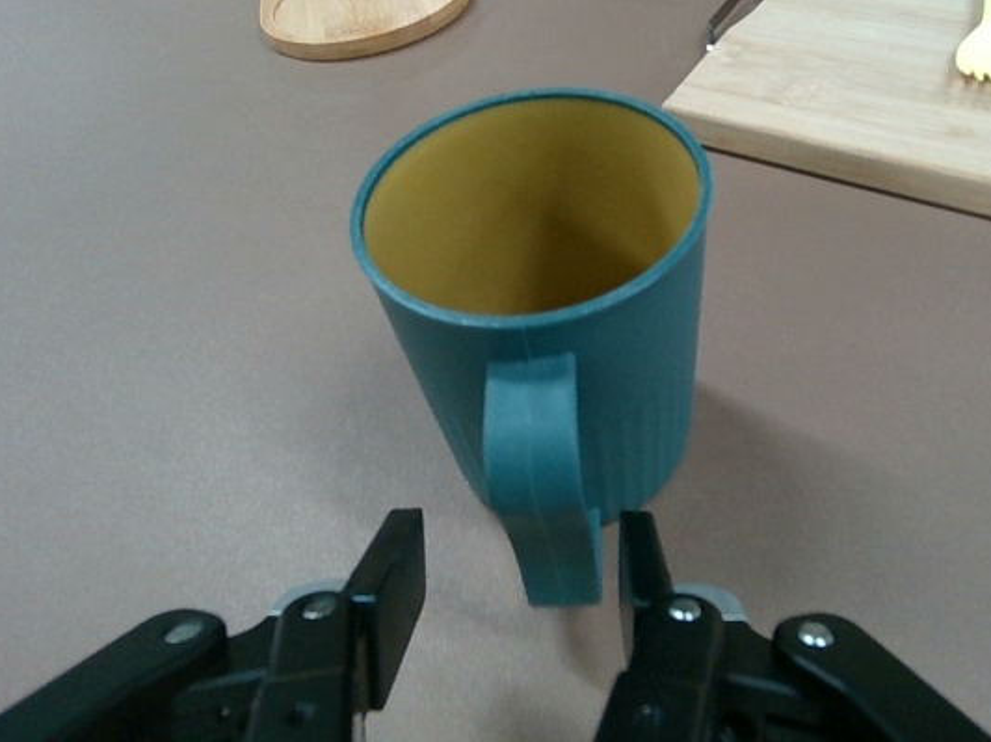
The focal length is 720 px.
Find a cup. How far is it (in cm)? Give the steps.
Position in the image: (530, 229)
Edge pixels: (480, 102), (665, 481)
Span in the image = sqrt((665 - 480)**2 + (481 - 102)**2) = 422 px
Physical span ~ 11.8 cm
Depth = focal length * physical span / span in the image = 720 * 11.8 / 422 = 20.1 cm
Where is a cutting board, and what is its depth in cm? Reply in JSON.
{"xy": [837, 82], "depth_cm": 32.3}
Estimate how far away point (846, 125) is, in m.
0.301
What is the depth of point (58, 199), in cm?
36.1
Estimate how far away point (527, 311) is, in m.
0.244
